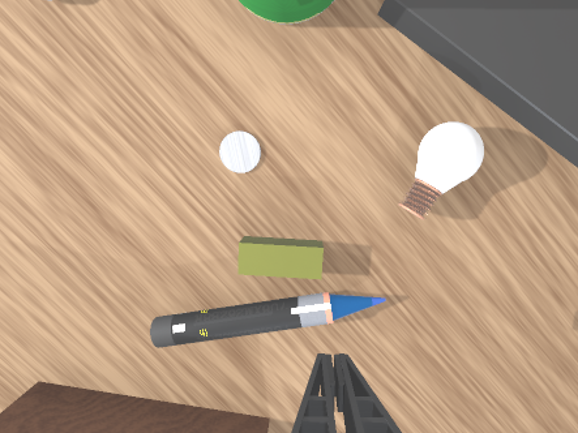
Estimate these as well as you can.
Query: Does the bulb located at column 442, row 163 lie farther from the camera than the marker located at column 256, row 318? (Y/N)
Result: N
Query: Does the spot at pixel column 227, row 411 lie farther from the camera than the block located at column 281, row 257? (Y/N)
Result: Y
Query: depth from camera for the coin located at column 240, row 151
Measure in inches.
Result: 8.4
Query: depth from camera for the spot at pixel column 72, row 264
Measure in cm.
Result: 23.2
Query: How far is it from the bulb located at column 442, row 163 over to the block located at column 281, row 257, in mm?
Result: 97
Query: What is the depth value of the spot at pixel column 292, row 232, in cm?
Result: 22.2
